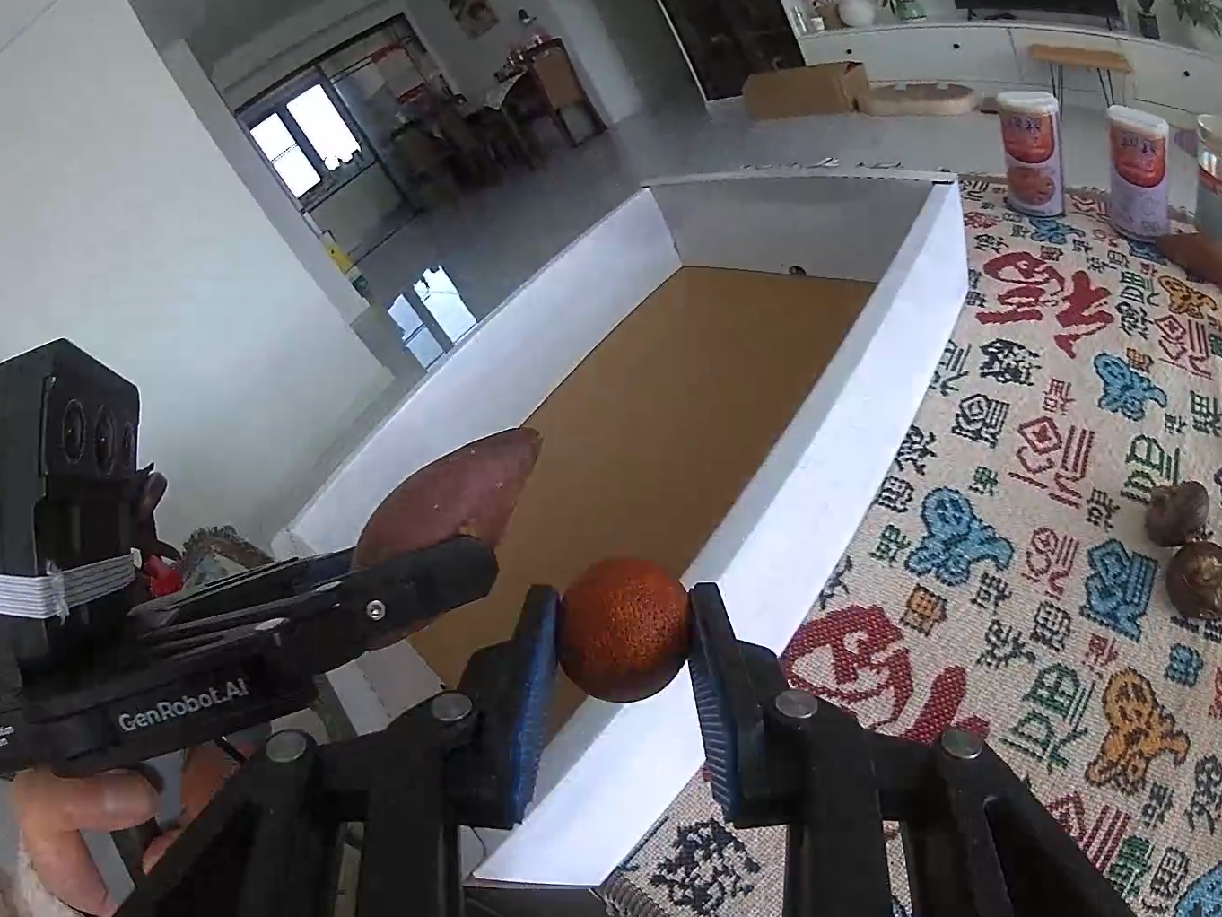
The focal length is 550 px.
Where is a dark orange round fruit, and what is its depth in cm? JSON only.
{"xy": [623, 628], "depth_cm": 10.9}
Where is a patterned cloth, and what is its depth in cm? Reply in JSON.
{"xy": [1060, 471], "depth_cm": 24.1}
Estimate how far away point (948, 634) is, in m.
0.223
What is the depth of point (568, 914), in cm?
20.5
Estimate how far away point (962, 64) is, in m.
1.706
